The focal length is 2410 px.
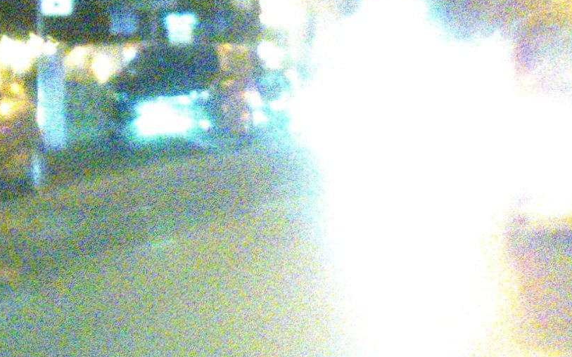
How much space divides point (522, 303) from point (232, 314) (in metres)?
1.95

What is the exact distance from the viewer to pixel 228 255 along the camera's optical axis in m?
18.8

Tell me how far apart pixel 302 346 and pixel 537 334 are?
1.45 meters

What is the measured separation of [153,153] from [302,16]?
28.2 meters

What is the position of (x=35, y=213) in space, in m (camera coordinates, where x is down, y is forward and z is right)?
(0.36, 25.39, -2.64)

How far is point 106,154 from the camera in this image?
4371 centimetres

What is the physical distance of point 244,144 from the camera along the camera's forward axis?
40506 millimetres

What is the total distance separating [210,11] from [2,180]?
3963 cm

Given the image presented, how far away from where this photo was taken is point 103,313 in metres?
14.9

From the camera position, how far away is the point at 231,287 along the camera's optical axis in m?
16.6

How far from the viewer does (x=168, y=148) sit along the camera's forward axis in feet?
132

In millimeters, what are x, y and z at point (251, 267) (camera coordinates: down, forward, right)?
(672, 18352, -264)

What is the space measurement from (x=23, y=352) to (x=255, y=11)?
172 feet

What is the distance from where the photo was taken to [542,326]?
14271mm

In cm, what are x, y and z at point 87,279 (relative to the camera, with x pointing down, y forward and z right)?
(70, 1688, -139)

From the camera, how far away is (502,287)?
1677 centimetres

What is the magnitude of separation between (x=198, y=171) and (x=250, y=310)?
82.5 feet

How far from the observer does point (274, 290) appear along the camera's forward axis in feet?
54.0
